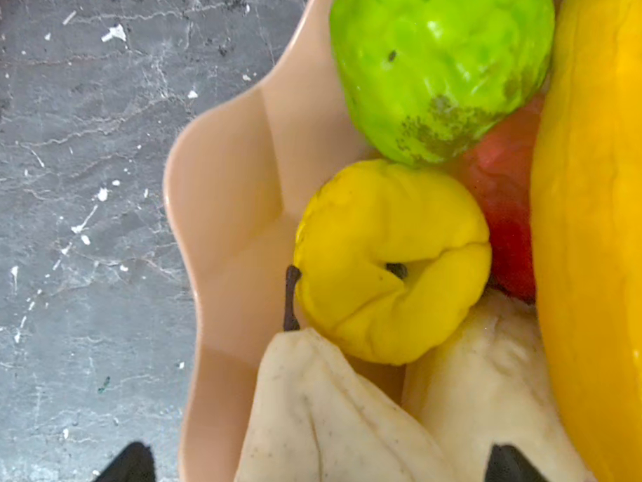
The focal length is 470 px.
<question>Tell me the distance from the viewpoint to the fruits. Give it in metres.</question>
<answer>approximately 0.146 m</answer>
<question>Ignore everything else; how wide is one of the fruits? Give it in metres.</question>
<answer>approximately 0.063 m</answer>
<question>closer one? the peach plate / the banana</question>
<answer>the banana</answer>
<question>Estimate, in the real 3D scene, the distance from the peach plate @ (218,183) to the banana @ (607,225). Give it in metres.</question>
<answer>approximately 0.119 m</answer>
